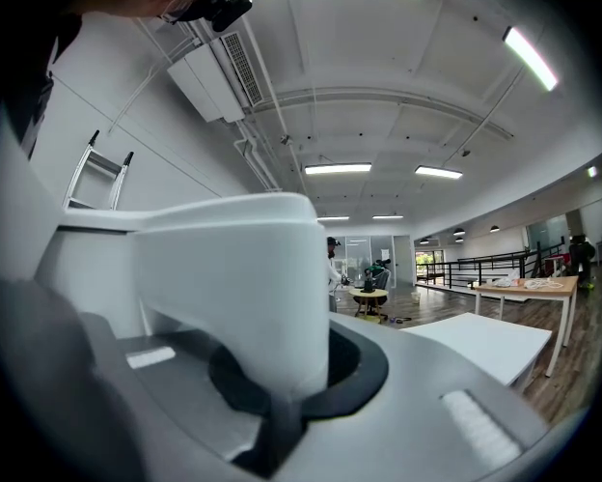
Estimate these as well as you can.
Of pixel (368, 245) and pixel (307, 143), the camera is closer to pixel (307, 143).
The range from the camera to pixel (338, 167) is 7ft.
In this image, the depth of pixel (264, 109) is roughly 5ft.
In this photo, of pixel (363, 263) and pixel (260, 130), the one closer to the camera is pixel (260, 130).
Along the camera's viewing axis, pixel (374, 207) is 18ft out.
